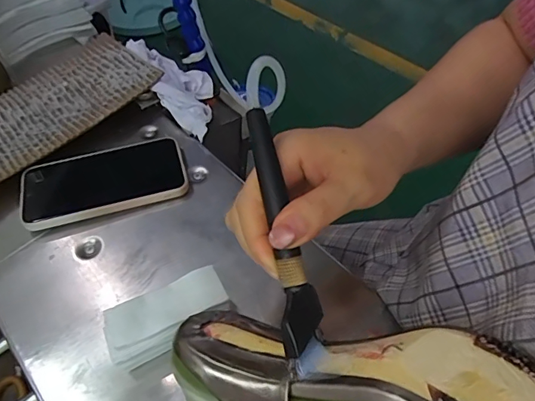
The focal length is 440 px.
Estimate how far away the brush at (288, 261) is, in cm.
23.7
